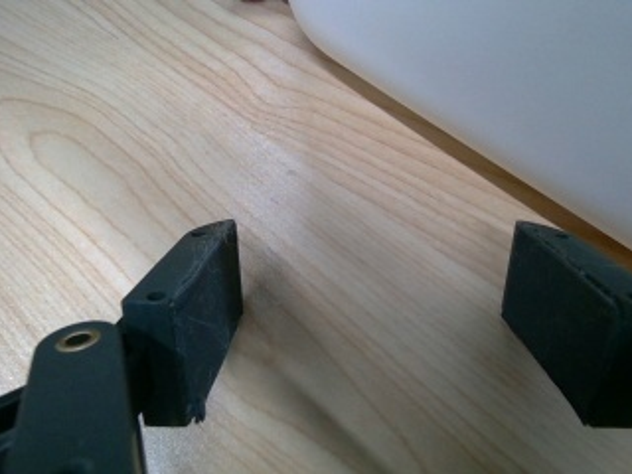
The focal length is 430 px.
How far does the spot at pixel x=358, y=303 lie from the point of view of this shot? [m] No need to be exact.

About 0.11 m

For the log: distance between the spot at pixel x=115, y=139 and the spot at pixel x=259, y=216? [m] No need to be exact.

About 0.05 m

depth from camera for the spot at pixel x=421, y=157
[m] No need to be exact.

About 0.13 m

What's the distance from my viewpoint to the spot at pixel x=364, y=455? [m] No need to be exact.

About 0.09 m

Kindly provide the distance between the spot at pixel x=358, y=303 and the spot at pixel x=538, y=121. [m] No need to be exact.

About 0.06 m

